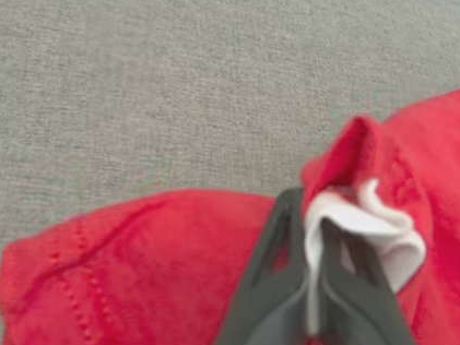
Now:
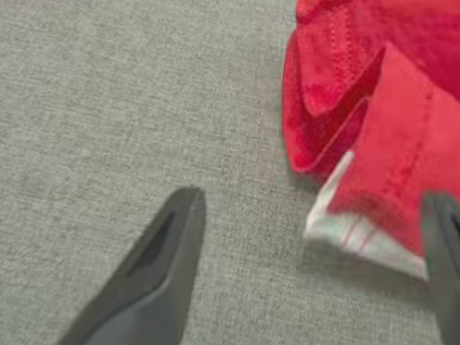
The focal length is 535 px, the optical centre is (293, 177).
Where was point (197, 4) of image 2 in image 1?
out of view
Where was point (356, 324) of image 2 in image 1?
out of view
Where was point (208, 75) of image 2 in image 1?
out of view
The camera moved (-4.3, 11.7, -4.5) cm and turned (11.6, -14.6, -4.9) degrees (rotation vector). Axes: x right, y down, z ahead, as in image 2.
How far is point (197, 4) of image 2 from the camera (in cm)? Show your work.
In image 1: out of view, so can't triangulate
Depth ≈ 22.7 cm
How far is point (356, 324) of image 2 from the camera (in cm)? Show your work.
In image 1: out of view, so can't triangulate
Depth ≈ 16.1 cm
